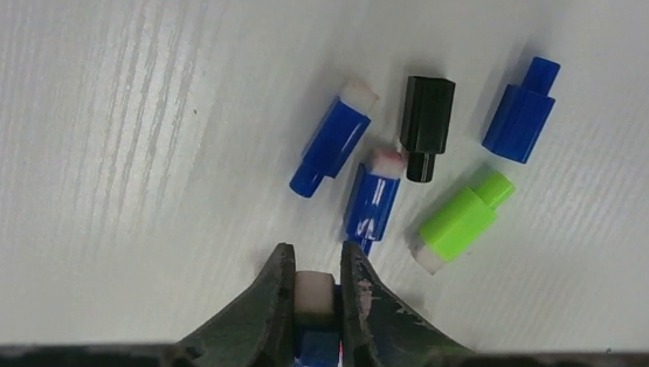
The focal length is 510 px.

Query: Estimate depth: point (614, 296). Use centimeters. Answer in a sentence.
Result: Point (614, 296) is at a depth of 19.8 cm.
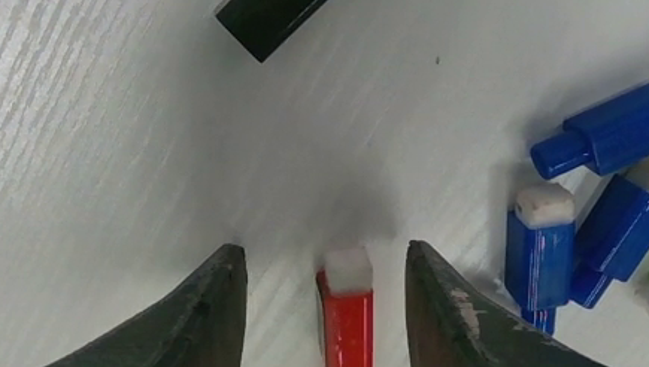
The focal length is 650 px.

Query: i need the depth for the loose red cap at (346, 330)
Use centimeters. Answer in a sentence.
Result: The loose red cap at (346, 330) lies at roughly 15.1 cm from the camera.
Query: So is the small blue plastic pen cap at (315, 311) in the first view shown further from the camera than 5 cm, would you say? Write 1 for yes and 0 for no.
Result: 1
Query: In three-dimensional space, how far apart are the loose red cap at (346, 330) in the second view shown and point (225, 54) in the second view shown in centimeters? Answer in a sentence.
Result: Between the loose red cap at (346, 330) in the second view shown and point (225, 54) in the second view shown, the distance is 6.8 cm.
